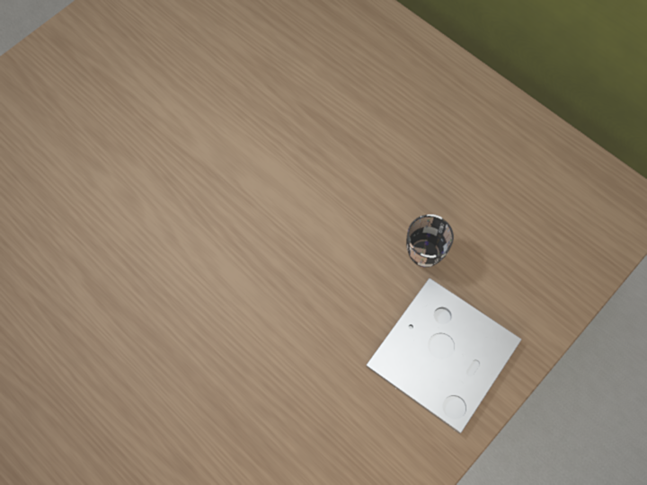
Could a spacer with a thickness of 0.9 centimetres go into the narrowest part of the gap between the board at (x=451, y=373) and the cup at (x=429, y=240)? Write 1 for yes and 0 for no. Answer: 1
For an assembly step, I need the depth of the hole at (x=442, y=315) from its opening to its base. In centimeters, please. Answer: 1.0 centimetres
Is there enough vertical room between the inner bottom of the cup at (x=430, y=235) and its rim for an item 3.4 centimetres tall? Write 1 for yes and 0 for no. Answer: 1
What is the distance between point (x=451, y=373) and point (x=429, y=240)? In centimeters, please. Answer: 19.5 centimetres
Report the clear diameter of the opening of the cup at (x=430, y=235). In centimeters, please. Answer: 5.9 centimetres
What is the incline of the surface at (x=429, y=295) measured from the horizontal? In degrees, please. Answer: 0°
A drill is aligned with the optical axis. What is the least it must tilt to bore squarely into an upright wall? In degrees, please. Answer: 68°
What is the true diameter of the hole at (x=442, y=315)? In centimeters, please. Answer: 2.5 centimetres
